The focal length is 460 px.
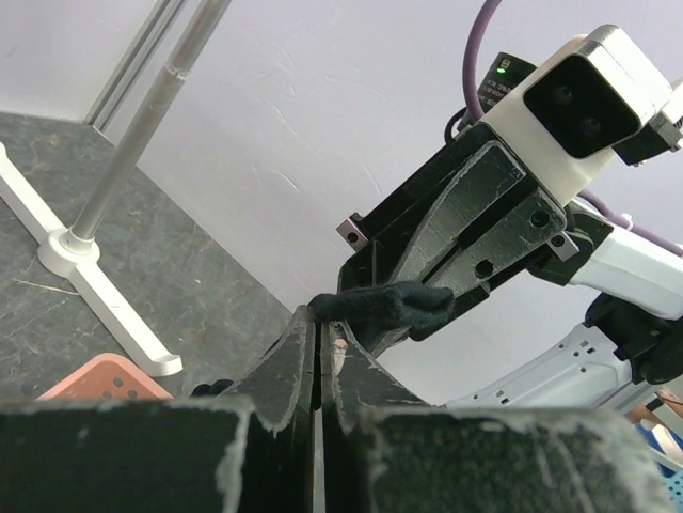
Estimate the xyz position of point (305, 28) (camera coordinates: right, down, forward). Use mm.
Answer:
(-61, -387, 780)

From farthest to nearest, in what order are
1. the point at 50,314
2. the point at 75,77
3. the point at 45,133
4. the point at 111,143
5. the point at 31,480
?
the point at 111,143 > the point at 75,77 > the point at 45,133 > the point at 50,314 > the point at 31,480

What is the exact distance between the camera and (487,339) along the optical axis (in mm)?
816

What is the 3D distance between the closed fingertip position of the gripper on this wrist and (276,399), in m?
0.073

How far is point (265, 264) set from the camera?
85.5cm

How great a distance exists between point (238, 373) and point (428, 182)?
442 millimetres

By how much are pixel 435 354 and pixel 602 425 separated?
0.834 m

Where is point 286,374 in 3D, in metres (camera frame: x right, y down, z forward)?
(-0.011, 0.023, 0.089)

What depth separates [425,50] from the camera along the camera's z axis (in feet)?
2.473

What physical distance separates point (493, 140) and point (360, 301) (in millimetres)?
115

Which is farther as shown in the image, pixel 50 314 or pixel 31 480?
pixel 50 314

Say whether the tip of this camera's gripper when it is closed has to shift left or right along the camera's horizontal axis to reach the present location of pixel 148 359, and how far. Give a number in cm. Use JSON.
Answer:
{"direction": "left", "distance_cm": 19.3}

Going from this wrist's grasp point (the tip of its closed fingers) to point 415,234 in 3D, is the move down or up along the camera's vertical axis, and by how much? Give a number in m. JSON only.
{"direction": "up", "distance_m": 0.029}

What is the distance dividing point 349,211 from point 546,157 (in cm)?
60.8

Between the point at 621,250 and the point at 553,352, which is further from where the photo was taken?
the point at 553,352

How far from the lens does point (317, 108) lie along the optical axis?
0.797 m

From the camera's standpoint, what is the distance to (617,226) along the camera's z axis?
0.371 m

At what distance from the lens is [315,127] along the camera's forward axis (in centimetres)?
80.3

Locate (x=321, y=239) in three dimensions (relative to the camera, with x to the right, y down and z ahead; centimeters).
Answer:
(-3.7, -3.0, 83.2)

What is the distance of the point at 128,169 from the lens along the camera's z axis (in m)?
0.466

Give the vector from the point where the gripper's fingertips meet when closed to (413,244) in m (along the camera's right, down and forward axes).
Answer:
(0.038, -0.024, 0.053)

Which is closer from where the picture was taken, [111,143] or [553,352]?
[553,352]

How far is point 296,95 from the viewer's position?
80.0 cm

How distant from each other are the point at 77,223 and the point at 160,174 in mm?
397

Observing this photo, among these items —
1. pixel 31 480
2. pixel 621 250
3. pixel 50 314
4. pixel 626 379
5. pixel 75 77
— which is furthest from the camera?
pixel 75 77

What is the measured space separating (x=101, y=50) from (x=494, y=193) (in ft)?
2.622

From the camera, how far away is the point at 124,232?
0.646 m
